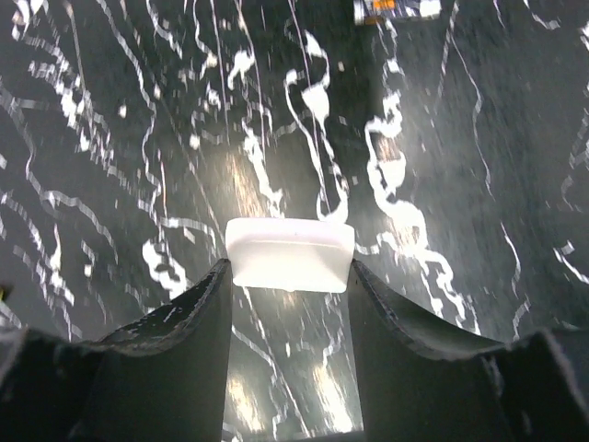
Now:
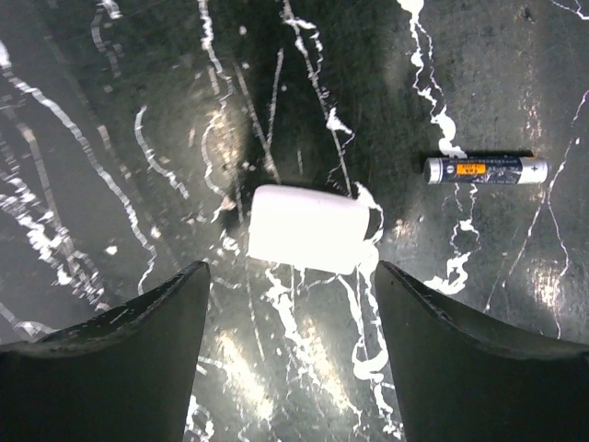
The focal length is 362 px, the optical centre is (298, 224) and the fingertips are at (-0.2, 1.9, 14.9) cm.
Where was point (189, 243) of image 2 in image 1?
[182, 101]
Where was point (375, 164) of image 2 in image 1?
[317, 16]
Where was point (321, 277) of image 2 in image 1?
[284, 122]
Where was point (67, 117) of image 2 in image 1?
out of view
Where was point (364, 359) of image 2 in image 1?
[327, 212]
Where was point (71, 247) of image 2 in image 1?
[92, 111]
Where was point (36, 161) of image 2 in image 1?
[74, 33]
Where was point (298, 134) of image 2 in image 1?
out of view
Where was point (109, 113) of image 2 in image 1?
out of view
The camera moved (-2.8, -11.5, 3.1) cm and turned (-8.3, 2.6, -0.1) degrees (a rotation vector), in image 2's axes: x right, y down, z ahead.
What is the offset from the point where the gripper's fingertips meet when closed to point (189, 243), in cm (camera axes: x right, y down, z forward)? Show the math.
Same point in image 1: (182, 101)
Lens distortion: small
Corrected for the turn = (182, 101) rotated by (8.3, -2.6, 0.1) degrees = (156, 36)
Shift in y = 36 - 243 = -207 px
Pixels from centre = 36 - 224 = -188 px
Depth = (focal length * move down - pixels from centre * move ahead) / shift = (362 * (-11.5) - (-188) * 3.1) / (-207) = (-4163 - (-582.8)) / (-207) = -3580.2 / (-207) = 17.3 cm
Right of the camera = (x - centre x) * depth / focal length = (189 - 298) * 17.3 / 362 = -5.2 cm
Down from the camera = (y - centre y) * depth / focal length = (243 - 224) * 17.3 / 362 = 0.9 cm
Offset = (right, down, depth) - fingertips = (-5.2, 0.9, 17.3) - (-0.2, 1.9, 14.9) = (-5.0, -1.0, 2.4) cm
Would closing now pinch that exact spot? no
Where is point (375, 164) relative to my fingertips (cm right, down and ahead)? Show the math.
Same point in image 1: (317, 16)
Lens distortion: small
Corrected for the turn = (317, 16) rotated by (8.3, -2.6, 0.1) degrees = (302, -60)
Shift in y = -60 - 164 = -224 px
Pixels from centre = -60 - 224 = -284 px
Depth = (focal length * move down - pixels from centre * move ahead) / shift = (362 * (-11.5) - (-284) * 3.1) / (-224) = (-4163 - (-880.4)) / (-224) = -3282.6 / (-224) = 14.7 cm
Right of the camera = (x - centre x) * depth / focal length = (375 - 298) * 14.7 / 362 = 3.1 cm
Down from the camera = (y - centre y) * depth / focal length = (164 - 224) * 14.7 / 362 = -2.4 cm
Offset = (right, down, depth) - fingertips = (3.1, -2.4, 14.7) - (-0.2, 1.9, 14.9) = (3.3, -4.3, -0.2) cm
Would closing now pinch that exact spot? no
